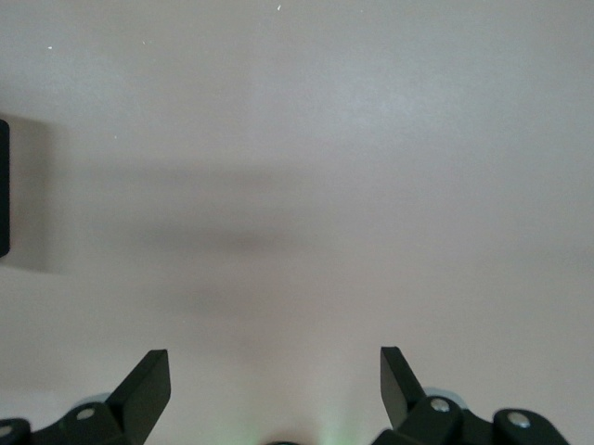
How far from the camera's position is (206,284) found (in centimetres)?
60.8

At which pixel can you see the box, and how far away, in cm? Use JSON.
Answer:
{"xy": [5, 185], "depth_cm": 56.0}

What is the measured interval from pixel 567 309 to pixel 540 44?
41.9cm

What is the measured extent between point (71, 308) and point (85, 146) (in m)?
0.289

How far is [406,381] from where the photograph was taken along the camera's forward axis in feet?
0.390

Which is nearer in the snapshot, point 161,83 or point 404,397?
point 404,397

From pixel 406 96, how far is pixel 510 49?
0.155m

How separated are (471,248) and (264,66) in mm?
427

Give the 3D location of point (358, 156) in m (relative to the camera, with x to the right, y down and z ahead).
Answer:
(0.090, -0.103, 0.546)

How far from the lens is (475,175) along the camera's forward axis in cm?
54.5

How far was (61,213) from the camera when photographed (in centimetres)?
58.8

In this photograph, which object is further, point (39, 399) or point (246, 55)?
point (39, 399)

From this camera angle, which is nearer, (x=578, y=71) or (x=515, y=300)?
(x=578, y=71)

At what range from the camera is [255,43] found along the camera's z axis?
513 mm

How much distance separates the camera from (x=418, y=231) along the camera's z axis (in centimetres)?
57.0

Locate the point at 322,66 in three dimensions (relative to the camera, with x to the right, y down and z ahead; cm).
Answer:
(3.3, -22.8, 51.7)

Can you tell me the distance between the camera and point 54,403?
2.243 ft

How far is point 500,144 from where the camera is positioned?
53.2 centimetres
